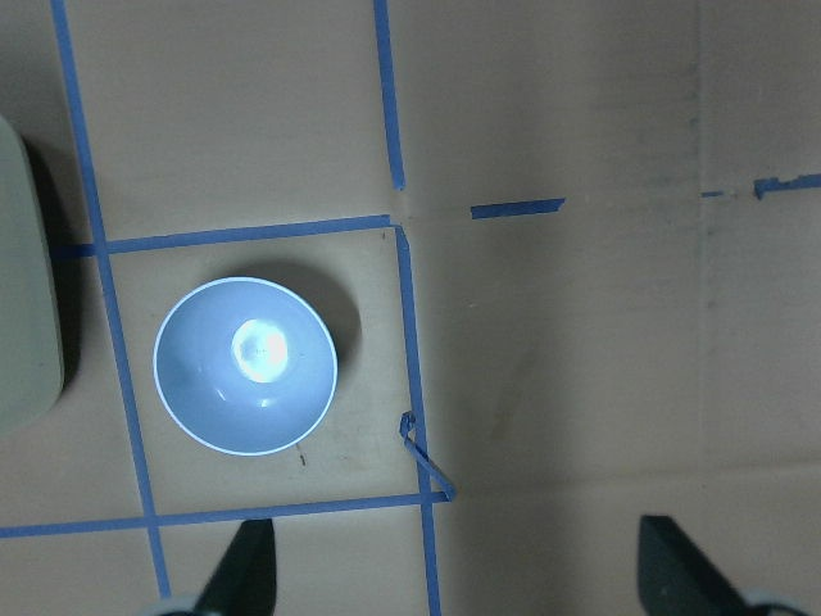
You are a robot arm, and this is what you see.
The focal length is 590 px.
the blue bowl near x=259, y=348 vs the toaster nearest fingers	blue bowl
